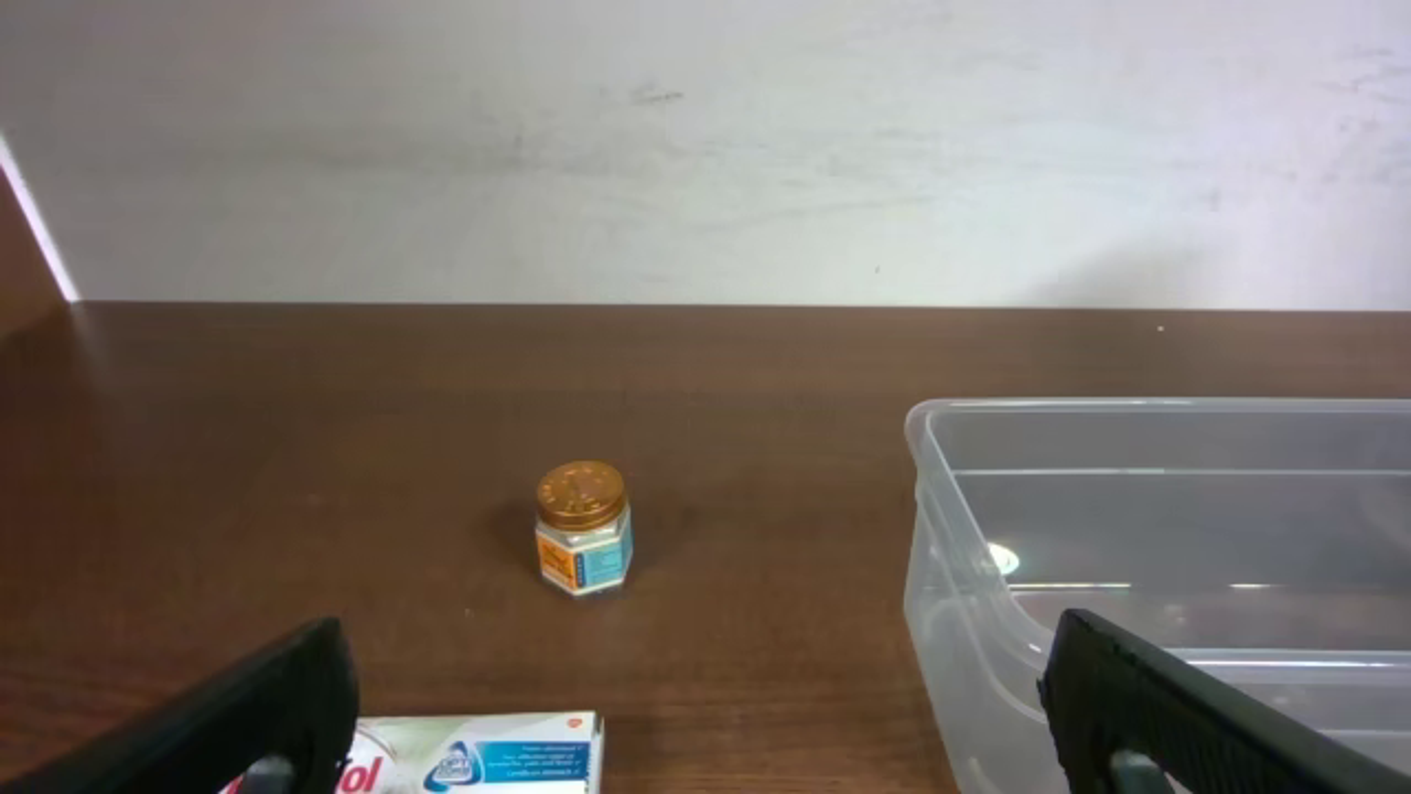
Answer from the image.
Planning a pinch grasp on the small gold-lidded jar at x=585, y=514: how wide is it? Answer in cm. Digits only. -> 4.2
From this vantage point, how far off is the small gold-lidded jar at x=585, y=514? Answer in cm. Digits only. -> 31.7
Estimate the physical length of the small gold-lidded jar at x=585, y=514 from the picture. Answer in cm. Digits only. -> 6.1
